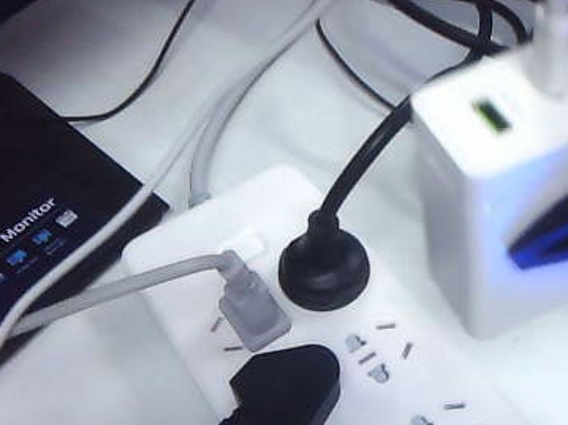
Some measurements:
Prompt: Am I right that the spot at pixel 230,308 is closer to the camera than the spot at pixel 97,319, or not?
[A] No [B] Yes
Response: B

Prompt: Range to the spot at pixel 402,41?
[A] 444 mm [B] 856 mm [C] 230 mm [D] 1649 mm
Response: A

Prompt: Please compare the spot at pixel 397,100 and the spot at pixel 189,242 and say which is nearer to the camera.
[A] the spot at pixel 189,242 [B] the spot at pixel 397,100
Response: A

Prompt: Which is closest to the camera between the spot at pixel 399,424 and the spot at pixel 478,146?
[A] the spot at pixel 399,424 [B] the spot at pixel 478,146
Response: B

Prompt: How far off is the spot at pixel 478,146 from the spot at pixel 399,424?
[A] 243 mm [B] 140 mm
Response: B

